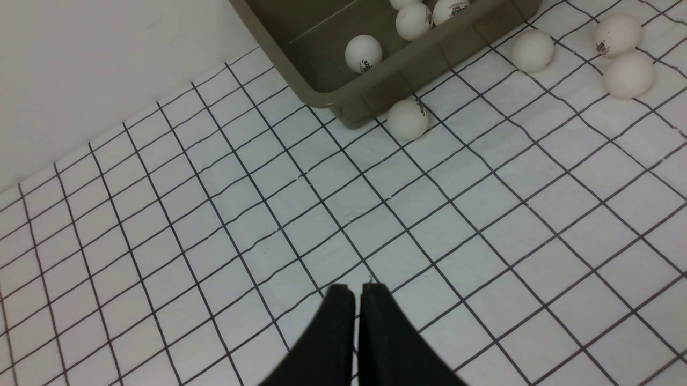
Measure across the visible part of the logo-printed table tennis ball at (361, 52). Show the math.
Actual size ≈ 4.0 cm
Edges: (346, 63), (378, 42)
Size in pixels = √((378 - 346)² + (63 - 42)²) = 38 px
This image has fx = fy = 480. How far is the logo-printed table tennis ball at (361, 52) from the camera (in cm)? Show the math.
Distance = focal length × actual size / size in pixels = 480 × 4.0 / 38 = 50.5 cm
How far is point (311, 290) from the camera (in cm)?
42.9
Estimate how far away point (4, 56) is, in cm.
47.0
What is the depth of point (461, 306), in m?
0.39
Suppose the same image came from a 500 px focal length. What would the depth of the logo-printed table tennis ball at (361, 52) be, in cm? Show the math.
Distance = focal length × actual size / size in pixels = 500 × 4.0 / 38 = 52.6 cm
